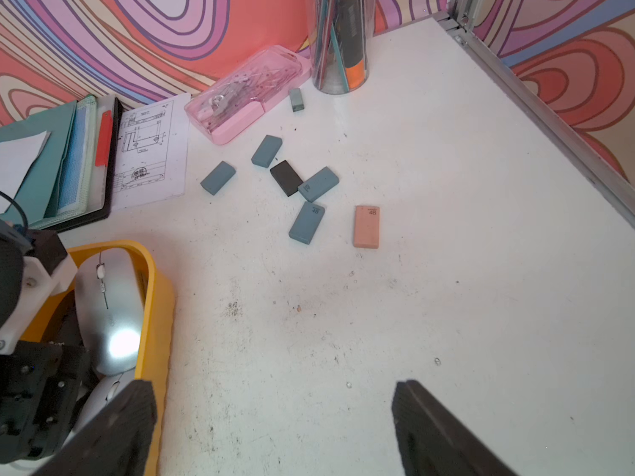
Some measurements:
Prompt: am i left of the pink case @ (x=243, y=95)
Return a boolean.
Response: false

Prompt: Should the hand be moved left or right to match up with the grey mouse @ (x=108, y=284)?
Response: left

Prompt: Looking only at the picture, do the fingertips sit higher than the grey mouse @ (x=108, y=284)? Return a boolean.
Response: false

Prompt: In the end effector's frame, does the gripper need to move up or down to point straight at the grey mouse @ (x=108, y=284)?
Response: down

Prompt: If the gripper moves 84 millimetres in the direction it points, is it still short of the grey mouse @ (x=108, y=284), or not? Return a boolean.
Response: true

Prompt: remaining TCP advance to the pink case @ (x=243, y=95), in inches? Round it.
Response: 17

